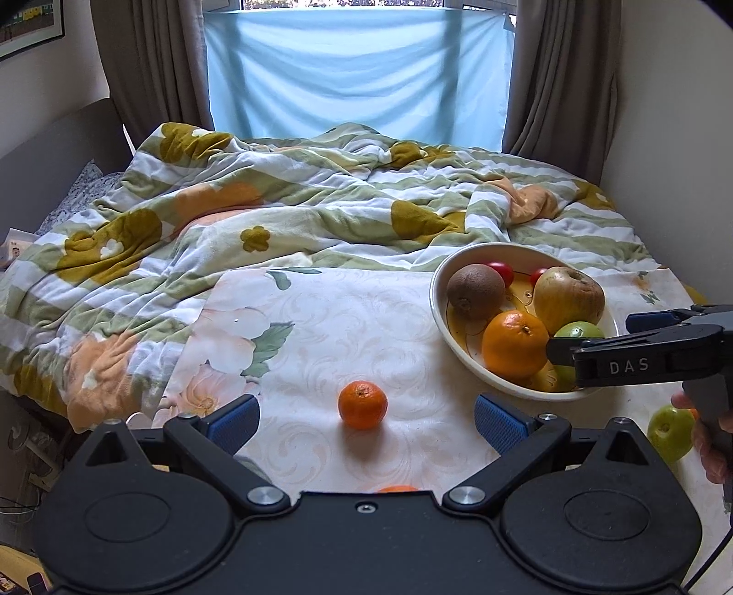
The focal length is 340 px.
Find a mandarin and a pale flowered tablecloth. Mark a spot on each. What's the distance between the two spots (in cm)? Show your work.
Mandarin: at (362, 405), depth ≈ 23.5 cm
Pale flowered tablecloth: at (330, 330), depth ≈ 31.5 cm
Gap across the image ≈ 5.9 cm
Depth gap = 31.5 − 23.5 = 8.0 cm
Straight-line distance = √(gap across the image² + depth gap²) = √(5.9² + 8.0²) = 9.9 cm
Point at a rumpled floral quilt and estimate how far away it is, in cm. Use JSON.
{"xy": [284, 197], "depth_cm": 82.5}
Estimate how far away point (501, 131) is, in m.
1.304
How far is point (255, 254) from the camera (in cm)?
67.7
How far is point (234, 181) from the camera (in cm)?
76.8
